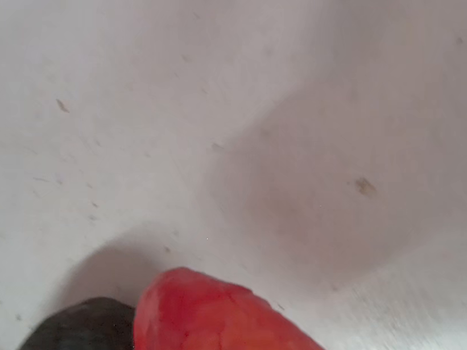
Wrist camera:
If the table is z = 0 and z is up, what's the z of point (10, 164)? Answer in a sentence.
Its height is 0 millimeters.
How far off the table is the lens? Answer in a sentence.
It's 156 millimeters up.
